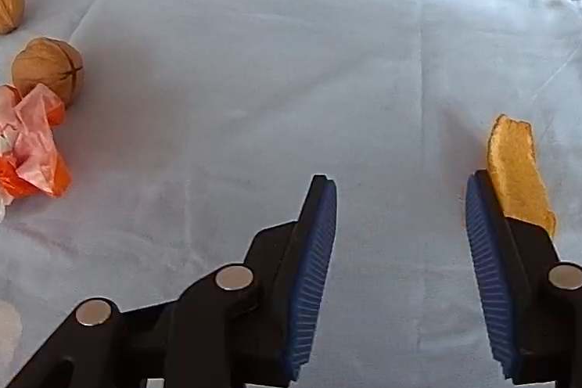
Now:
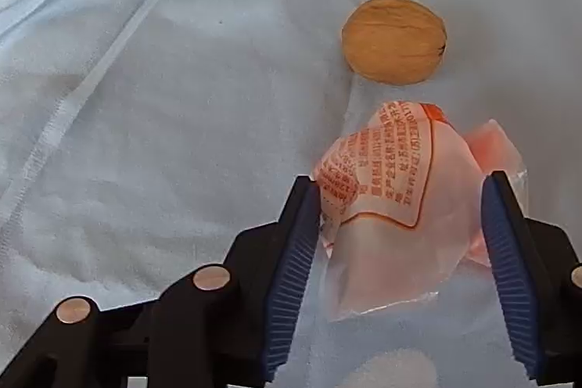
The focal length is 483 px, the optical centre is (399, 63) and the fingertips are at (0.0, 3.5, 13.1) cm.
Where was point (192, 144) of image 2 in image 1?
out of view
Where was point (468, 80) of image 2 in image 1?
[124, 97]
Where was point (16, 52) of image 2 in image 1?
out of view
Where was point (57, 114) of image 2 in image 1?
out of view
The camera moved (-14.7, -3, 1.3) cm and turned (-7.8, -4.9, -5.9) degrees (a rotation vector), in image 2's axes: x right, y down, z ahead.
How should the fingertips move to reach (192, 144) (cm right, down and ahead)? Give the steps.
In image 1: out of view, so can't triangulate
Estimated depth ≈ 15.3 cm
Right of the camera ≈ -7.1 cm
Down from the camera ≈ 2.8 cm
From the fingertips = (right, down, depth) − fingertips = (-7.1, 2.8, 15.3) − (0.0, 3.5, 13.1) = (-7.1, -0.7, 2.2) cm
Is that point where the fingertips would close? no
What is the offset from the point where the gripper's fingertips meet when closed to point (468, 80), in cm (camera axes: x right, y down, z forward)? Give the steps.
In image 1: (124, 97)
Lens distortion: too large to triangulate
Estimated depth ≈ 19.9 cm
Right of the camera = (x − centre x) × depth ÷ focal length = (468 − 399) × 19.9 ÷ 483 = 2.8 cm
Down from the camera = (y − centre y) × depth ÷ focal length = (80 − 63) × 19.9 ÷ 483 = 0.7 cm
From the fingertips = (right, down, depth) − fingertips = (2.8, 0.7, 19.9) − (0.0, 3.5, 13.1) = (2.8, -2.8, 6.8) cm
Is that point where the fingertips would close? no
